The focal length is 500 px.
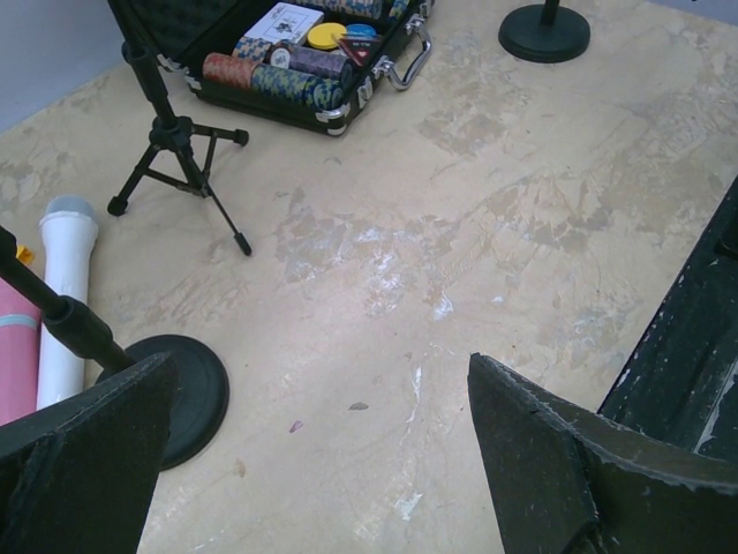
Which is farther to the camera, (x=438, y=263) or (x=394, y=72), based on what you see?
(x=394, y=72)

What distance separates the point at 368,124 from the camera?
0.561 meters

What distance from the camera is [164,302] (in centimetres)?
43.9

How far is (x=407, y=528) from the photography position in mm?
332

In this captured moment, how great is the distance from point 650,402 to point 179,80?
622mm

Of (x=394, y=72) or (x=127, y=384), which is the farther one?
(x=394, y=72)

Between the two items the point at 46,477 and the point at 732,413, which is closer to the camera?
the point at 46,477

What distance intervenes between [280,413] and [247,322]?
89 mm

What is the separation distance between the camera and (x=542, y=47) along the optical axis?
1.979 feet

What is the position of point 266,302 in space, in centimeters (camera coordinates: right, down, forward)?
(-9.1, 2.3, 43.5)

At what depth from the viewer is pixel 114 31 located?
661 mm

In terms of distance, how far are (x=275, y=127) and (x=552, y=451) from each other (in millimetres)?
535

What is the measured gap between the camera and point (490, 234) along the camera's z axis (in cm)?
46.6

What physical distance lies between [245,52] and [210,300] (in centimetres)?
32.6

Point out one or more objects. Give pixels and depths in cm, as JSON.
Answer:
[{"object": "white mic", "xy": [65, 260], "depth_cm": 42.7}]

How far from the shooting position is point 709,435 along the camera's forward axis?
0.352 meters

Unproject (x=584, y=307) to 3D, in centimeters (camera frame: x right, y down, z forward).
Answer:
(18.0, 2.6, 42.1)

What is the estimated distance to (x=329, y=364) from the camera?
0.400 m
